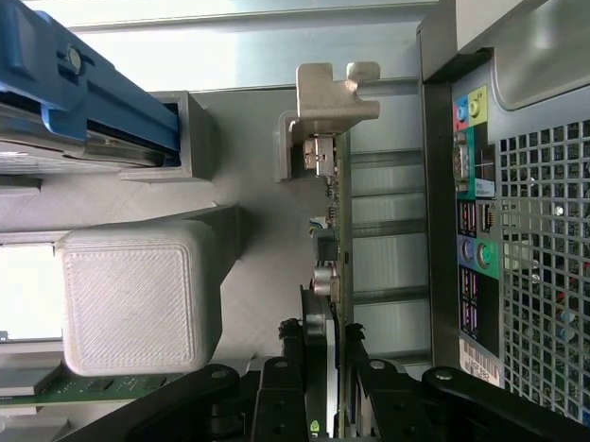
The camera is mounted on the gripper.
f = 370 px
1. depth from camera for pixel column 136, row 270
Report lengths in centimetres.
It's about 6.8 cm away.
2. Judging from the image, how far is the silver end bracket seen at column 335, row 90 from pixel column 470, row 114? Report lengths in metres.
Roughly 0.117 m.
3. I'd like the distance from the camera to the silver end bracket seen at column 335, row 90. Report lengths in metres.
0.088 m or so.
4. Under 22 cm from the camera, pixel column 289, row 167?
Yes
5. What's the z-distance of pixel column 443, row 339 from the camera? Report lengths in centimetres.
About 20.5 cm.
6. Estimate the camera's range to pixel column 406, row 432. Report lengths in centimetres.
Maybe 7.4 cm.
